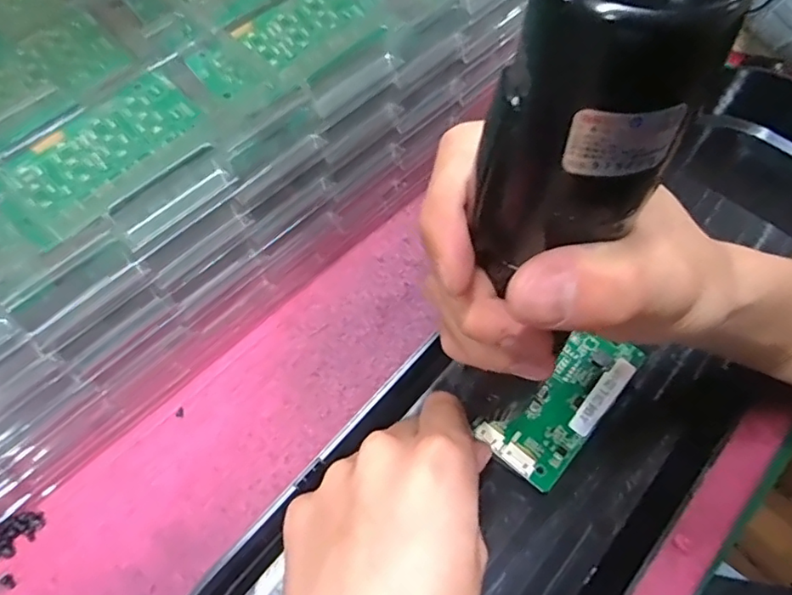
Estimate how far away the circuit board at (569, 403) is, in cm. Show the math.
Edge pixels: (633, 344), (527, 481)
Actual size ≈ 8.9 cm
Size in pixels = √((633 - 527)² + (481 - 344)²) = 173 px
Focal length ≈ 580 px
Depth = focal length × actual size / size in pixels = 580 × 8.9 / 173 = 29.8 cm
